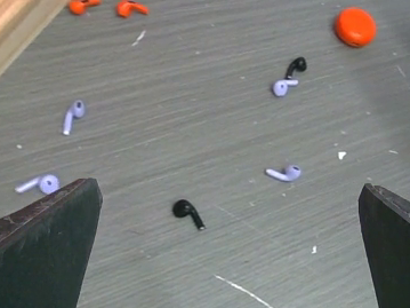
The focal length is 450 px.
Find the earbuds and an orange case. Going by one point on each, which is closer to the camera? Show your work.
Earbuds: at (286, 176), depth ≈ 43.1 cm
Orange case: at (355, 25), depth ≈ 52.2 cm
Compare the depths: 43.1 < 52.2
Closer to the camera: earbuds
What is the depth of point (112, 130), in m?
0.408
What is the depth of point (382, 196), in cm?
13.0
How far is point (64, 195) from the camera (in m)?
0.125
